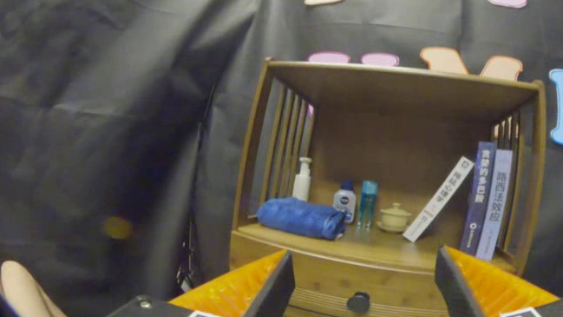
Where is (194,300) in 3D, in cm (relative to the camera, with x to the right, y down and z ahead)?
(-4.0, 6.4, 9.8)

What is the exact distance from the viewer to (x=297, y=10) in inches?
40.02

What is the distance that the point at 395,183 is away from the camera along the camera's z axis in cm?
72.2

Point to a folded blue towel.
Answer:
(301, 218)

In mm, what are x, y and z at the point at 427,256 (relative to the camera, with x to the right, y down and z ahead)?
(259, 219, 455)

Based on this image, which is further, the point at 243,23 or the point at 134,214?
the point at 243,23

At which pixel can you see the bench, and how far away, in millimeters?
[362, 246], 515 millimeters

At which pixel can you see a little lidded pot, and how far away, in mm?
[396, 218], 621 mm

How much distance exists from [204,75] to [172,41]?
186 millimetres

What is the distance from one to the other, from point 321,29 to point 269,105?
40.9 cm

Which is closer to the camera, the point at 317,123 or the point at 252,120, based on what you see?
the point at 252,120

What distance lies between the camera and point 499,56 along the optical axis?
0.653m

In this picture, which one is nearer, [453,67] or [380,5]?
[453,67]

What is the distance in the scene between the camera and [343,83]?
22.73 inches

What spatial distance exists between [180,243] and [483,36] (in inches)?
50.20

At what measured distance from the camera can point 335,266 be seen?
1.484 ft

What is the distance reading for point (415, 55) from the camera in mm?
785

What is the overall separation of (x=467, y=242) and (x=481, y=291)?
0.472m

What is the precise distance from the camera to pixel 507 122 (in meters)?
0.491

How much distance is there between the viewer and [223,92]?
3.136ft
